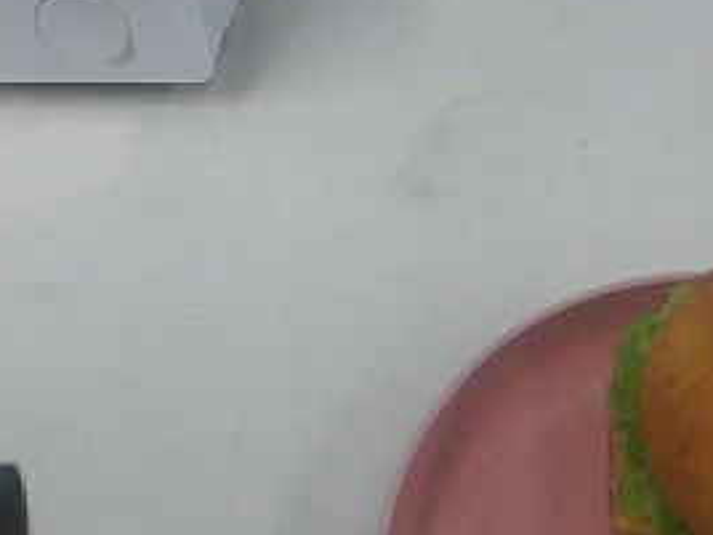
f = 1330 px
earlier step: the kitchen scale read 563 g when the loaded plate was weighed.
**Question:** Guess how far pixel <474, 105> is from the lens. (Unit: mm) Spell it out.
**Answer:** Five hundred twenty-six millimetres

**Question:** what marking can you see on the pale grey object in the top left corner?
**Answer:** it has a round, circle-shaped outline on it.

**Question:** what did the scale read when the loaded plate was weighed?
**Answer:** the scale read 563 g.

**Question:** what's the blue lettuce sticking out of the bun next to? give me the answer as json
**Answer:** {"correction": "the lettuce is green, not blue", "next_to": "the brown bun"}

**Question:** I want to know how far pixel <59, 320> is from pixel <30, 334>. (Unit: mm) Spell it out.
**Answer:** Eleven millimetres

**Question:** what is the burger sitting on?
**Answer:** the burger is sitting on a pink plate.

